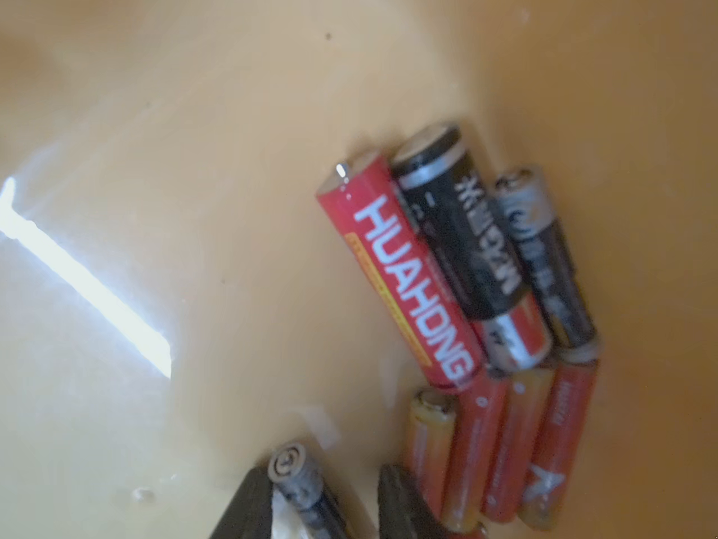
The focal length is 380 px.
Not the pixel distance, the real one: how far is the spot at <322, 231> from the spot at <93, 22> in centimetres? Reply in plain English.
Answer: 5.2 centimeters or so.
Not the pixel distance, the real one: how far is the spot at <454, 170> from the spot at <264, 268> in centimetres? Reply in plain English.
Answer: 4.1 centimeters or so.
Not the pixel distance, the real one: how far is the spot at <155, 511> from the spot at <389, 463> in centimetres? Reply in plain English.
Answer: 6.0 centimeters or so.
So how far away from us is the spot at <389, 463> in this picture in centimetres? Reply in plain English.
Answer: About 9.9 centimeters from the camera.
